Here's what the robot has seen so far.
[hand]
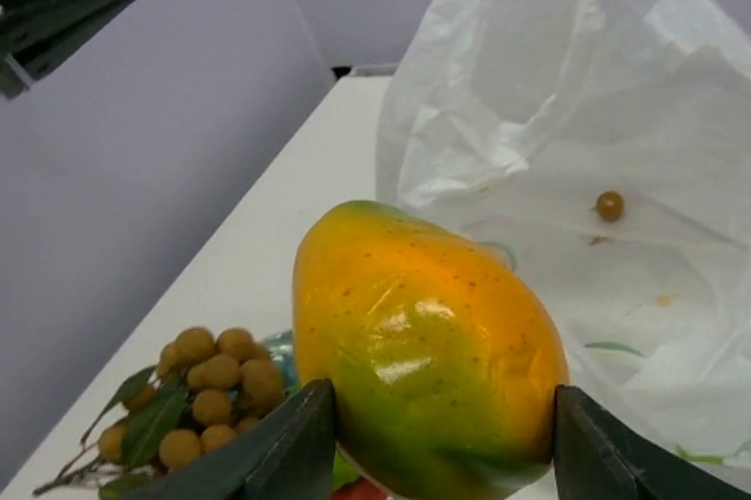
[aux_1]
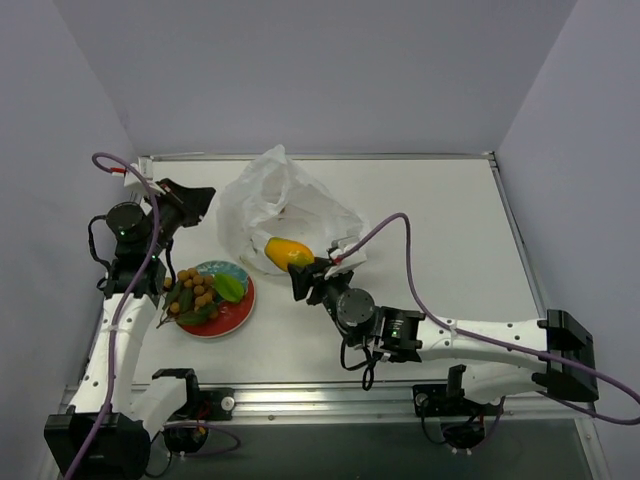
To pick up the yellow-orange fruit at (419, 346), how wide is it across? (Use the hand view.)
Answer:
around 5.3 cm
